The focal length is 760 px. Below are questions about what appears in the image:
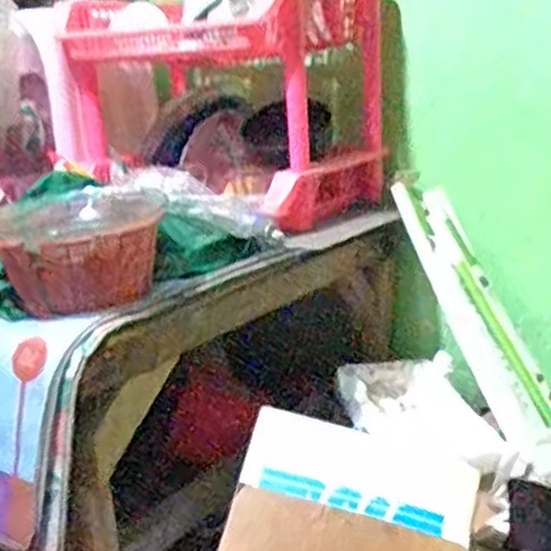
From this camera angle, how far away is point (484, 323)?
1174mm

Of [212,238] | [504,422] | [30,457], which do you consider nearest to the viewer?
[30,457]

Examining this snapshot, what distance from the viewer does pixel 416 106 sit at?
127.6 centimetres

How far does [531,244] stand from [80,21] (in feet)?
2.628

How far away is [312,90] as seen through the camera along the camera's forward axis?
4.151ft

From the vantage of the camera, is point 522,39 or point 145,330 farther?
point 522,39

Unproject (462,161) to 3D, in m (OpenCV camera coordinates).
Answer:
(0.312, -0.190, 1.262)

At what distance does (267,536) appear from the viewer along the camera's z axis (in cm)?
81.2

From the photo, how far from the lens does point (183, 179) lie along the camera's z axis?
1005 millimetres

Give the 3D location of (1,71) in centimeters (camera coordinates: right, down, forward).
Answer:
(-43.9, -32.7, 124.7)

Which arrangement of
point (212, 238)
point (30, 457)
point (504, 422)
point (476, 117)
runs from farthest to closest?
point (476, 117) > point (504, 422) > point (212, 238) > point (30, 457)

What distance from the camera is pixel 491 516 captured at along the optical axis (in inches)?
38.57

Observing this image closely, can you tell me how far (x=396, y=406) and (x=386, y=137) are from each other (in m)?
0.452

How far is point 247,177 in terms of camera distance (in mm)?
1209

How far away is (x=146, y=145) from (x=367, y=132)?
0.382 m

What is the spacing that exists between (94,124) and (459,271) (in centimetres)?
66.0

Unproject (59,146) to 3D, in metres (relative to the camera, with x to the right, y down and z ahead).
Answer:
(-0.372, -0.222, 1.330)

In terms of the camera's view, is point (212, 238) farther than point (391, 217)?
No

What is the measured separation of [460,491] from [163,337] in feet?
1.272

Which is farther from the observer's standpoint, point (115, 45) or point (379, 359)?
point (379, 359)

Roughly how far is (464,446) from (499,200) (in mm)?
404

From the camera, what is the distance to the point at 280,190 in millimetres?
1074

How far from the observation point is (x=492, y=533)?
3.134 feet
